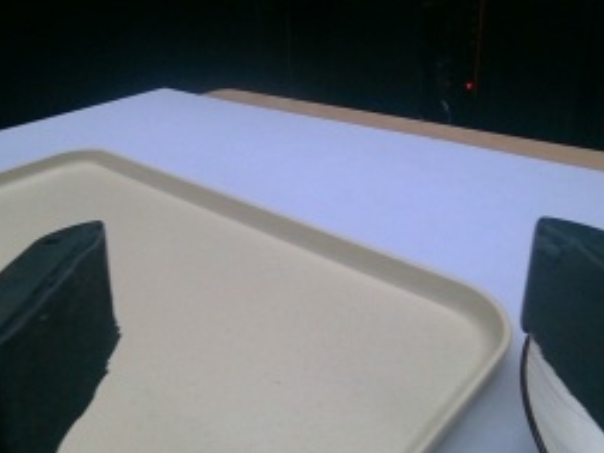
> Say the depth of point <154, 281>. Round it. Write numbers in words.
eleven inches
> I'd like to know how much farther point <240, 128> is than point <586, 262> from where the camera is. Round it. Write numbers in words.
seventeen inches
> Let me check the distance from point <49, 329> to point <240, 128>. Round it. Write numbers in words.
eighteen inches
